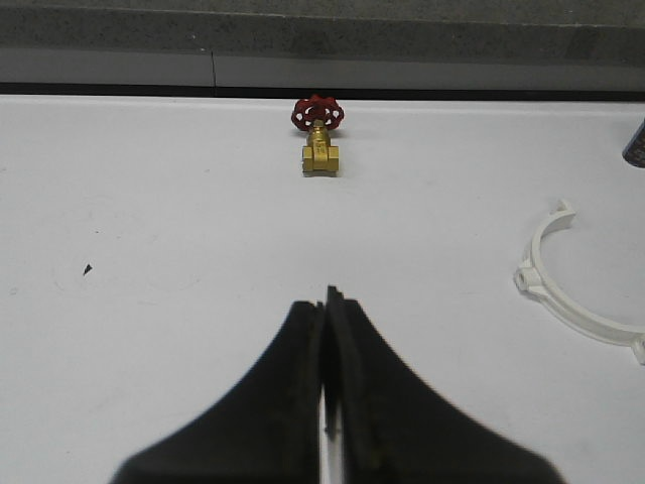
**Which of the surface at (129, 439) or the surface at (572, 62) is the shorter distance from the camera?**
surface at (129, 439)

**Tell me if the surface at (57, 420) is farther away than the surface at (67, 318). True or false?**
False

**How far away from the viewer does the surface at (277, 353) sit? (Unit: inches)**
3.7

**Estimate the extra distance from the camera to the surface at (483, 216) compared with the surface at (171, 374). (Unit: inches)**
4.6

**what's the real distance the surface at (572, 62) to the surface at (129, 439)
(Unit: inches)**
21.6

